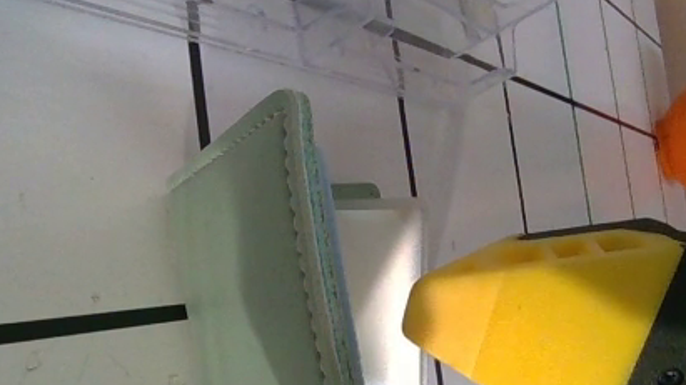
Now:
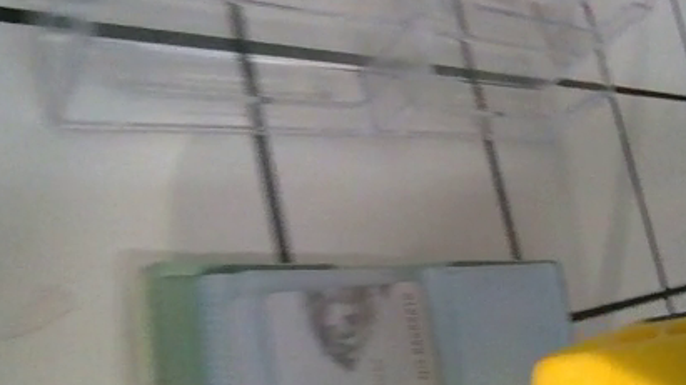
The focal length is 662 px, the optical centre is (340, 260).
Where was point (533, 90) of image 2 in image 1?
[442, 57]
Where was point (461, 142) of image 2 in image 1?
[377, 93]
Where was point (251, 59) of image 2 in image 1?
out of view
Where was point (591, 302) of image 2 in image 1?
hidden
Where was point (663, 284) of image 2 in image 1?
hidden
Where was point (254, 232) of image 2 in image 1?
[180, 140]
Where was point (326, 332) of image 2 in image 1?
hidden
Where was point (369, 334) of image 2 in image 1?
hidden
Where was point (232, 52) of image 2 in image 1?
out of view
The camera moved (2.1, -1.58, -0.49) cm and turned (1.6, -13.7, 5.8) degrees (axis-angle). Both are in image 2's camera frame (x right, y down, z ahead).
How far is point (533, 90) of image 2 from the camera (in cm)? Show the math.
Same point in image 1: (442, 57)
Lens distortion: small
Without the rotation = (442, 57) rotated by (-1.6, 13.7, -5.8) degrees = (590, 47)
Disparity in x = 590 - 533 = 57 px
Pixels from centre = 590 - 340 = 250 px
Depth = (focal length × move right - pixels from centre × move ahead) / disparity = (662 × 2.1 - 250 × (-0.49)) / 57 = (1390.2 - (-122.5)) / 57 = 1512.7 / 57 = 26.5 cm
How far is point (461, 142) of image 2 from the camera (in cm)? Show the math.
Same point in image 1: (377, 93)
Lens distortion: small
Without the rotation = (377, 93) rotated by (-1.6, 13.7, -5.8) degrees = (523, 95)
Disparity in x = 523 - 461 = 62 px
Pixels from centre = 523 - 340 = 183 px
Depth = (focal length × move right - pixels from centre × move ahead) / disparity = (662 × 2.1 - 183 × (-0.49)) / 62 = (1390.2 - (-89.67)) / 62 = 1479.87 / 62 = 23.9 cm
